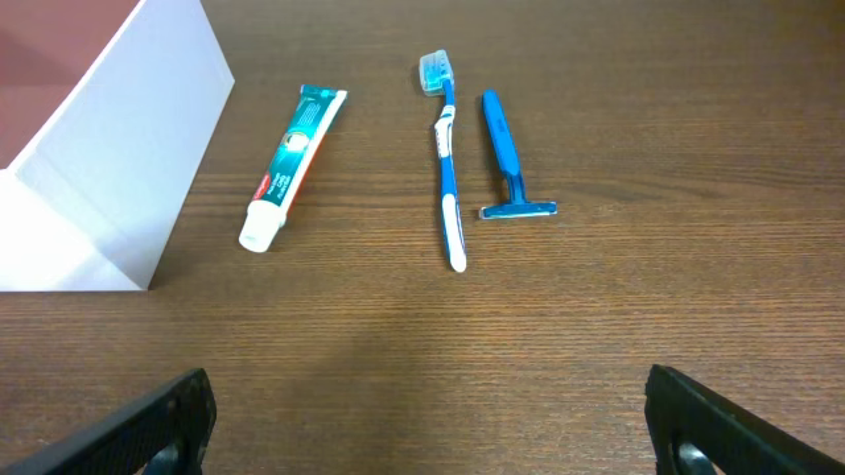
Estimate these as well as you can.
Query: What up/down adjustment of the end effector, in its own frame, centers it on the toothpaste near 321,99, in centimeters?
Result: up: 3.2cm
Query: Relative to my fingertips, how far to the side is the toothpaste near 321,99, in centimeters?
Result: left: 7.2cm
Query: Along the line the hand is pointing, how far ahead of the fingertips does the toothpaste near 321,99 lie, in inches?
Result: about 9.9in
